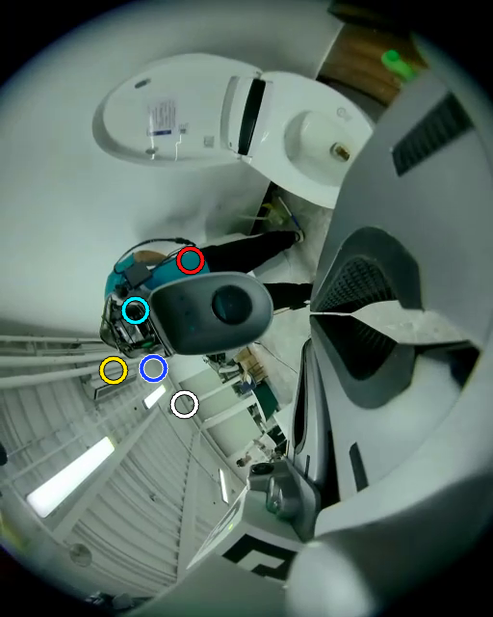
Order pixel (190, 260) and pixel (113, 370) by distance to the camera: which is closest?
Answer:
pixel (190, 260)
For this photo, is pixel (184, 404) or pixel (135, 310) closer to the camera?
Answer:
pixel (135, 310)
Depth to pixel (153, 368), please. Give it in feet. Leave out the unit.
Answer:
11.6
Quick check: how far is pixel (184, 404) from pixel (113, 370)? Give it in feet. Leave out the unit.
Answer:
9.3
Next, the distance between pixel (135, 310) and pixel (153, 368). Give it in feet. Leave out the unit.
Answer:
12.8
